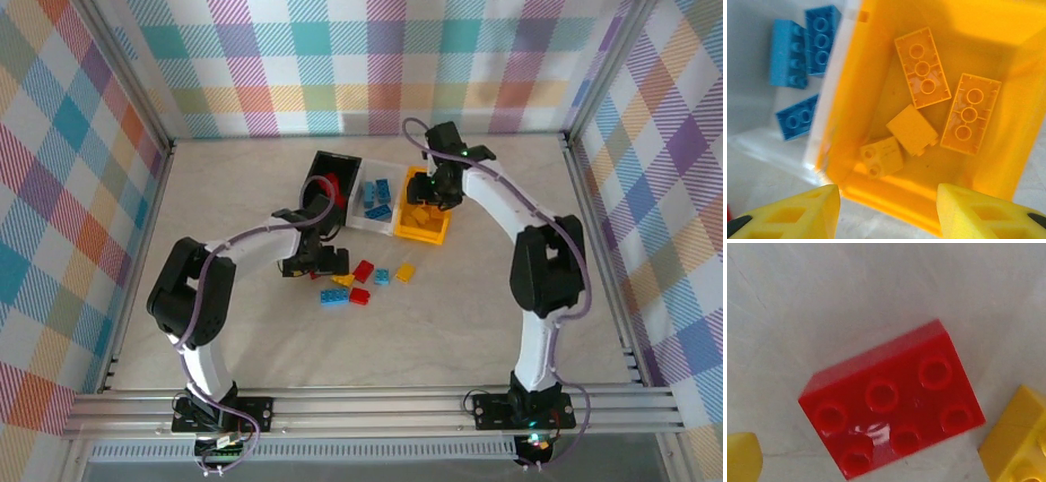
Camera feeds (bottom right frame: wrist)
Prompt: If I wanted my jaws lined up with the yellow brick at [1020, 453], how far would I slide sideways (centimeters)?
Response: Roughly 3.4 centimeters right.

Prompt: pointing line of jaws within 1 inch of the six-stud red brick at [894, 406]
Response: Yes

